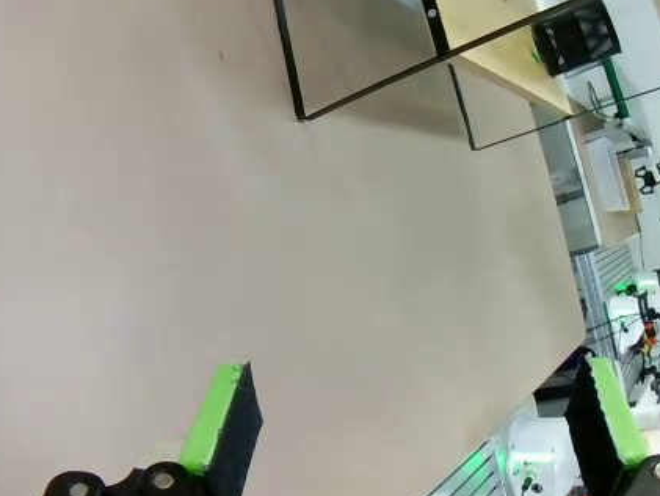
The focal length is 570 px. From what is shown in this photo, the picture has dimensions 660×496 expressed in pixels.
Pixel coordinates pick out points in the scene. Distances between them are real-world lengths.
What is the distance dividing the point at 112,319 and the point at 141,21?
21.8cm

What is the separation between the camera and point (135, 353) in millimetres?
335

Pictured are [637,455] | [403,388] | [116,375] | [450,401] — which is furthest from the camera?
[450,401]

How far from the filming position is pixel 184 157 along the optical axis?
1.309 feet

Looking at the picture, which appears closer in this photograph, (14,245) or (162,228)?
(14,245)

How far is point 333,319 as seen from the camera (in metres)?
0.49

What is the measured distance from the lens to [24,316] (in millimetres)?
283

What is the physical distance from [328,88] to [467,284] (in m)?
0.31

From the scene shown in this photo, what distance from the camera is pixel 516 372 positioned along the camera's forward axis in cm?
77.0

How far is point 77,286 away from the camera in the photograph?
1.029 ft

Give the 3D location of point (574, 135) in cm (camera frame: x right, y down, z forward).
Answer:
(85.7, -38.9, 184.2)

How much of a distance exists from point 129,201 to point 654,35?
3560 millimetres

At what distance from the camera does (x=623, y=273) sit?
239.9 cm

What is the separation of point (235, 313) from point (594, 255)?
1882mm

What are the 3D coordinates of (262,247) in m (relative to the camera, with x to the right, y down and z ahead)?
(-0.053, 0.000, 0.443)

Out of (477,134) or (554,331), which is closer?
(477,134)

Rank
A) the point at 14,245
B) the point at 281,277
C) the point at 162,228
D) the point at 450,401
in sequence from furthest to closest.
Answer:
the point at 450,401
the point at 281,277
the point at 162,228
the point at 14,245

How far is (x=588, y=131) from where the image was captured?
2.04 m

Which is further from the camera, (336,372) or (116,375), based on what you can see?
(336,372)

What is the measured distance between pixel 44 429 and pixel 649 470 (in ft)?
0.96

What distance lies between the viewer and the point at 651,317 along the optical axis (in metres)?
1.96

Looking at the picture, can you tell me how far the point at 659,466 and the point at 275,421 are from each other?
0.35 metres

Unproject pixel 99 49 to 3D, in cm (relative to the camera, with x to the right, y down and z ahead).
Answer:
(-16.1, -13.3, 35.4)
